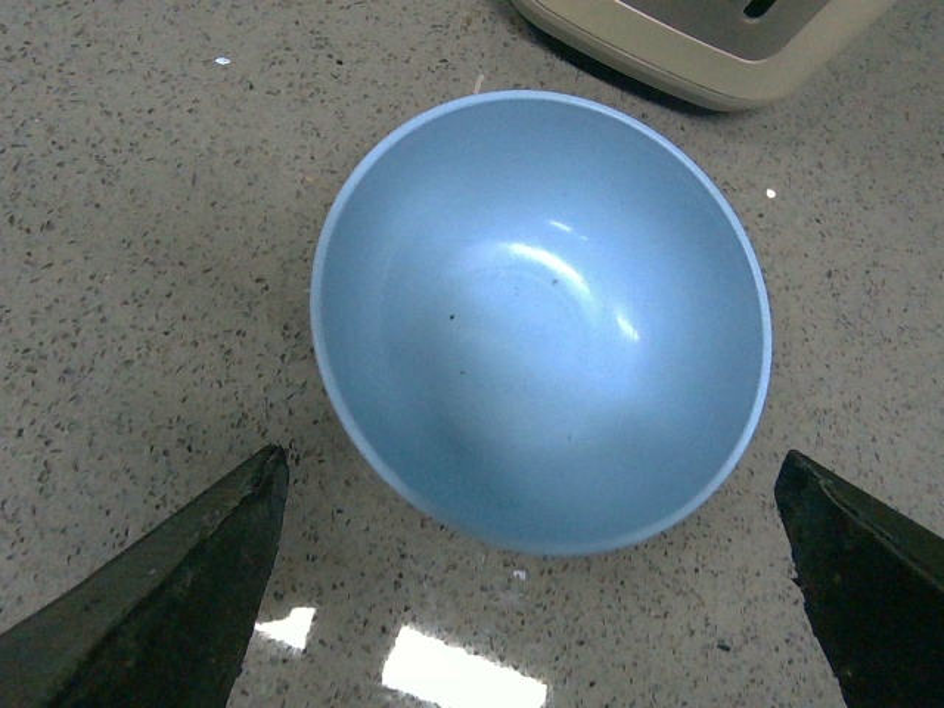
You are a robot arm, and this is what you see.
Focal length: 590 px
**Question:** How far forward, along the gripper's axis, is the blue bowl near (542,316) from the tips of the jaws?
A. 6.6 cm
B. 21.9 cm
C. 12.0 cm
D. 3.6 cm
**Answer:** C

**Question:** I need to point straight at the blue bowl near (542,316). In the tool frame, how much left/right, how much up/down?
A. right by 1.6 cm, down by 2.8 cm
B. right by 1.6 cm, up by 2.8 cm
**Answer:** A

